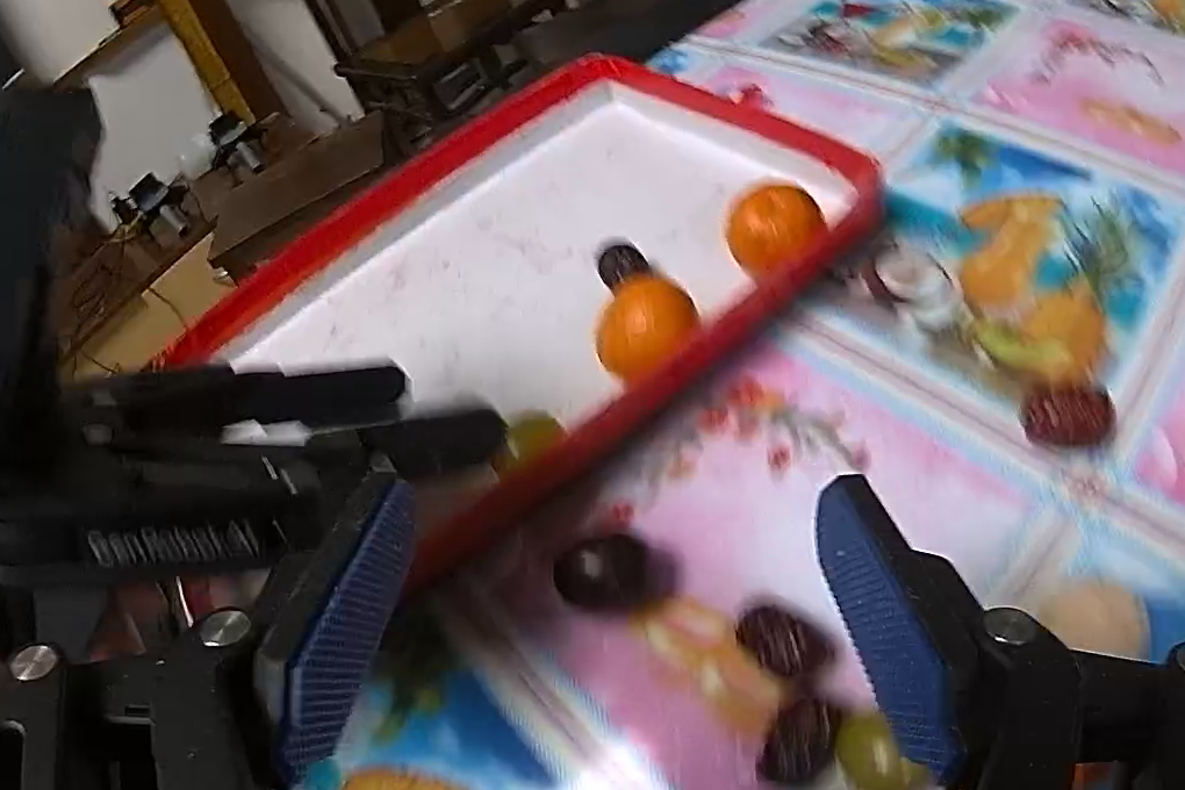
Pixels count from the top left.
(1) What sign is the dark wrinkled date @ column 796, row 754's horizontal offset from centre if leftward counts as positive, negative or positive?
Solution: negative
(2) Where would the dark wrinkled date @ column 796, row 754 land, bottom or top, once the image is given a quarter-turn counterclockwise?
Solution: top
